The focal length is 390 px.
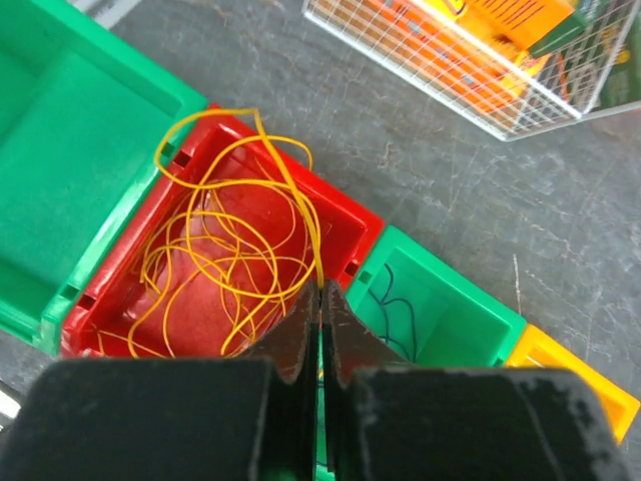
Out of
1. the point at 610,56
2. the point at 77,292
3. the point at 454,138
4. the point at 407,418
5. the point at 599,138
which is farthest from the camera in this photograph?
the point at 599,138

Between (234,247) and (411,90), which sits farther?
(411,90)

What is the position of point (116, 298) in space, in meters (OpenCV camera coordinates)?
(-0.126, 0.034, 0.235)

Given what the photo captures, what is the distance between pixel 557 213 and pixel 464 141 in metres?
0.113

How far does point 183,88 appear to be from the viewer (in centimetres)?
20.2

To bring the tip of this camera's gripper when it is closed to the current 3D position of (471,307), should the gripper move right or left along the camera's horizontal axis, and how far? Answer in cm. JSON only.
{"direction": "right", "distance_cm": 10.0}

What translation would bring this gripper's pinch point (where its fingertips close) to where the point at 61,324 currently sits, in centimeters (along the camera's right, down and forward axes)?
(-13.4, 2.3, 5.0)

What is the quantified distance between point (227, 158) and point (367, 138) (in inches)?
4.34

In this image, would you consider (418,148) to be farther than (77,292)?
Yes

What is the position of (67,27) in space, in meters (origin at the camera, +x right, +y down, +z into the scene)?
(-0.127, -0.105, 0.191)

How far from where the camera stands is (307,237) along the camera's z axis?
0.297 metres

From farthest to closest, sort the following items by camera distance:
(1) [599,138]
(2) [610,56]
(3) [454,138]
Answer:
(1) [599,138] → (3) [454,138] → (2) [610,56]

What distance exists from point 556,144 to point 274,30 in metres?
0.261

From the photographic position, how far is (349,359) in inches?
3.10

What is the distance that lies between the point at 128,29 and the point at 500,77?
258 millimetres

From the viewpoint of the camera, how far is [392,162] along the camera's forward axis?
1.035 ft

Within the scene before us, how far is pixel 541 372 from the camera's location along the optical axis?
0.033 m

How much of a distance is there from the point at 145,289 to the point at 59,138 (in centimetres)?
11.5

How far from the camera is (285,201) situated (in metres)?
0.292

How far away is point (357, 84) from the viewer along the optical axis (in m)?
0.305

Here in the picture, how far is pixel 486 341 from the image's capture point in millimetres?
266

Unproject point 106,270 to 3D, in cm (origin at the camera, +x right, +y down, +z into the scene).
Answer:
(-11.3, 1.5, 20.1)

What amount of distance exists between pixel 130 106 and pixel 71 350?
0.161 meters

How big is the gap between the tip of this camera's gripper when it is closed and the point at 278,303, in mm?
147

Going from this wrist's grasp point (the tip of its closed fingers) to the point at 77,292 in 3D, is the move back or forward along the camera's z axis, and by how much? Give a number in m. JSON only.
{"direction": "forward", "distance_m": 0.049}

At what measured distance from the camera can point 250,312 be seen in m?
0.288

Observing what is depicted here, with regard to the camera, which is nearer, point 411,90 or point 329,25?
point 329,25
